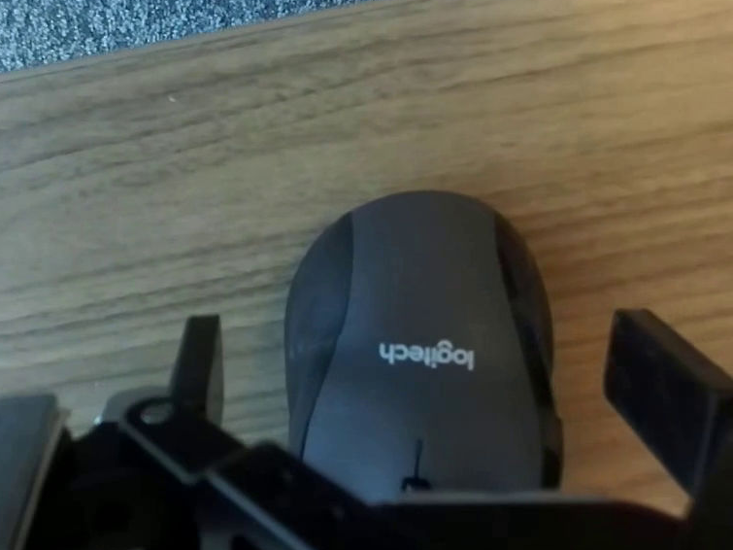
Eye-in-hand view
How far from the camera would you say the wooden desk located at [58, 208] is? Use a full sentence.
The wooden desk located at [58, 208] lies at roughly 7.3 inches from the camera.
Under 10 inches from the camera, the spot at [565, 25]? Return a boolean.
true
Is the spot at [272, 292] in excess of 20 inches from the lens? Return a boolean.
false
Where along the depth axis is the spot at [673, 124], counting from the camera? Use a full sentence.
Looking through the camera, the spot at [673, 124] is about 7.1 inches away.
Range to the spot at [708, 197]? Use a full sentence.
The z-distance from the camera to the spot at [708, 197] is 7.3 inches.
